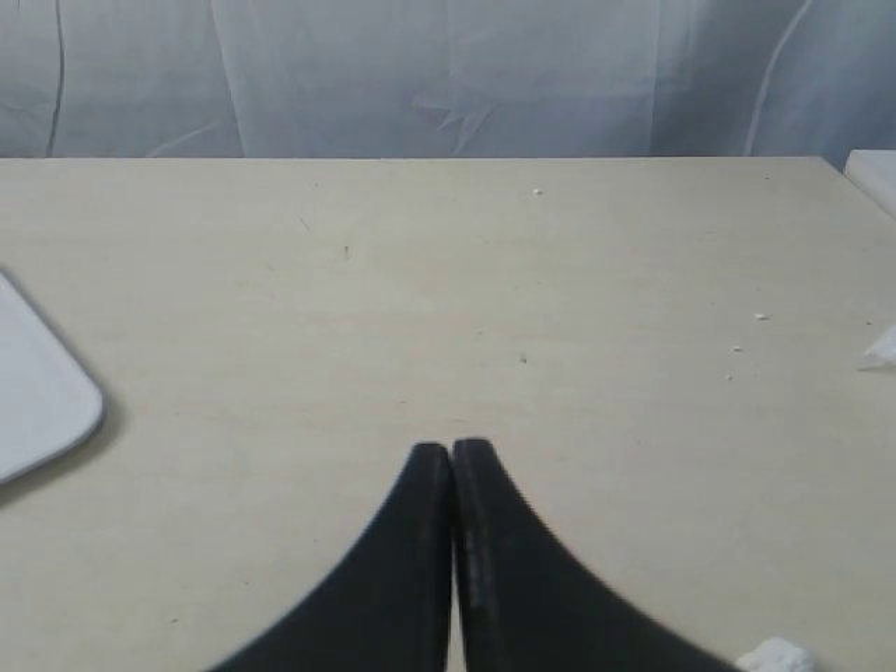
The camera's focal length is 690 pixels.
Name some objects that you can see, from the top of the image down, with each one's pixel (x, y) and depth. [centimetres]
white plastic tray: [874, 171], 58.6 cm
crumpled white paper: [882, 353], 40.9 cm
white plastic tray: [49, 405], 37.9 cm

